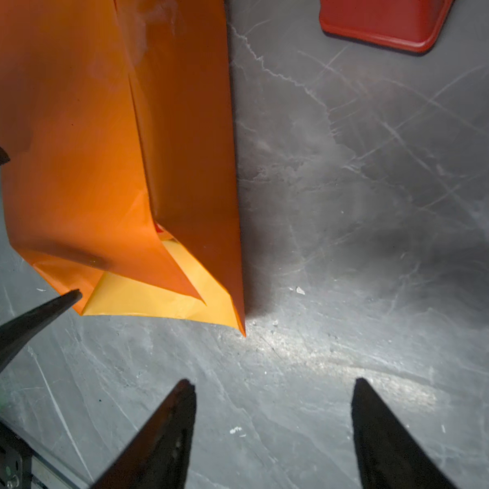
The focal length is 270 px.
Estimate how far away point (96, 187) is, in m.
0.134
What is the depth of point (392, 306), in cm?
15.1
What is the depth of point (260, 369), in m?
0.190
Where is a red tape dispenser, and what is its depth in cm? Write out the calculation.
Pixel: (385, 21)
Endpoints: (321, 27), (442, 27)
Size in the image = 442 - 321 = 121 px
True size ≈ 5.9 cm
Depth = focal length × true size / size in the image = 270 × 5.9 / 121 = 13.2 cm
